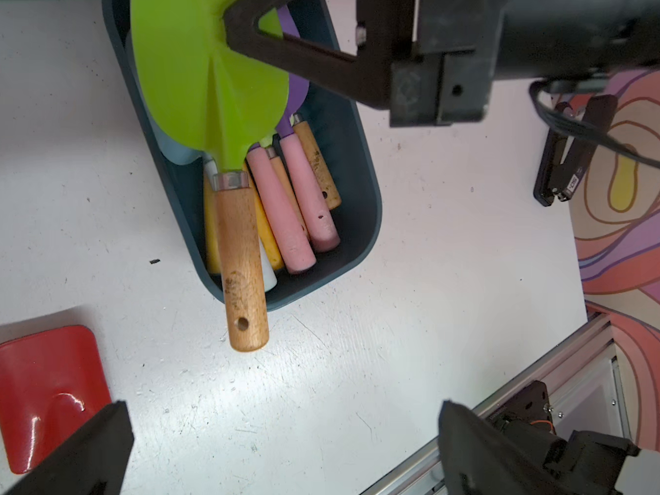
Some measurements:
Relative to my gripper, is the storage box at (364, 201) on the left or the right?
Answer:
It's right for the storage box at (364, 201).
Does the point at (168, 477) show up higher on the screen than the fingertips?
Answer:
No.
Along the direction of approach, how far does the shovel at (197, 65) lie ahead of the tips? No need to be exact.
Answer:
About 113 mm, forward only.
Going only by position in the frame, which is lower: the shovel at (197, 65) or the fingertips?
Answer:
In the frame, the fingertips appear lower than the shovel at (197, 65).
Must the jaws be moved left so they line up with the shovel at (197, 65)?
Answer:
yes
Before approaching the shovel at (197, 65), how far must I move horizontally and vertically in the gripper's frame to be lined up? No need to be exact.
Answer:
It's 40 mm left and 85 mm up.
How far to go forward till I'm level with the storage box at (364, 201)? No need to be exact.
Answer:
Estimated 207 mm.
